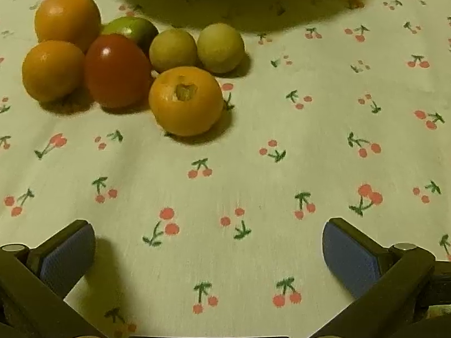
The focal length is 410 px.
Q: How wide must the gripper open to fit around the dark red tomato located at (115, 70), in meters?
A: Looks like 0.035 m.
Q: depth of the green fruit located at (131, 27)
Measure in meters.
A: 0.224 m or so.
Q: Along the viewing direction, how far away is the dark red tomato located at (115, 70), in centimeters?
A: The camera is 19.7 cm from the dark red tomato located at (115, 70).
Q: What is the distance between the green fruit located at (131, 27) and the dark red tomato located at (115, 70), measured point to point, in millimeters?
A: They're about 39 mm apart.
